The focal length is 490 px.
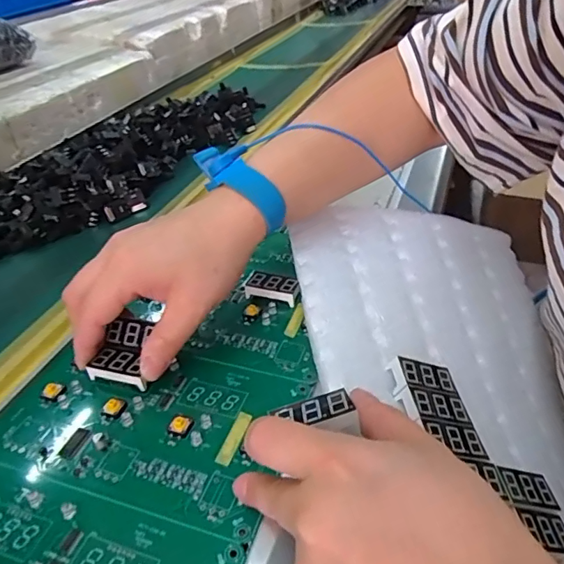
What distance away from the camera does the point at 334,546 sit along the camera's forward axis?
0.16 meters

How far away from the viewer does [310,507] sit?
166mm

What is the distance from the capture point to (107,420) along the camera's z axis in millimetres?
285

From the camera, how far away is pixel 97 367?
30.2cm

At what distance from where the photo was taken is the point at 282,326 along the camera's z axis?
343mm

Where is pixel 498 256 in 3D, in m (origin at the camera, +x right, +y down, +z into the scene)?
(0.176, -0.020, 0.396)

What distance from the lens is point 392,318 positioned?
30.4 cm

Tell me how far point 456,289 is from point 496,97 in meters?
0.13

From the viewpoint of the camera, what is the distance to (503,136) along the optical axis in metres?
0.34

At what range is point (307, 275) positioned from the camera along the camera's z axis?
313 millimetres

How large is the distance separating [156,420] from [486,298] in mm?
243

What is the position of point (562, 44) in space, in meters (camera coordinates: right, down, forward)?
(0.157, -0.132, 0.273)

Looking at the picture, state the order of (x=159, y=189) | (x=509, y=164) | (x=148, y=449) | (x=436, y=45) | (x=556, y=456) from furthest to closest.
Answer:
(x=159, y=189)
(x=509, y=164)
(x=436, y=45)
(x=556, y=456)
(x=148, y=449)

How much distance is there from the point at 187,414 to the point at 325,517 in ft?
0.47

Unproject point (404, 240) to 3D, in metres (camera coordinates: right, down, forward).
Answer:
(0.091, -0.031, 0.365)

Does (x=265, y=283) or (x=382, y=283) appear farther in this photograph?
(x=265, y=283)

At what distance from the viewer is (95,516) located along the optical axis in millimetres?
240

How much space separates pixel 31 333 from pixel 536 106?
357 mm

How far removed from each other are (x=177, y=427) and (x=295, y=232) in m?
0.16

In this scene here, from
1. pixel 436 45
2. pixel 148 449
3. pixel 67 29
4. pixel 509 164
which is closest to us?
pixel 148 449

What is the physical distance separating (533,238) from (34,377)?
0.70m

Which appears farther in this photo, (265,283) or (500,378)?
(265,283)

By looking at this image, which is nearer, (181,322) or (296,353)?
(181,322)
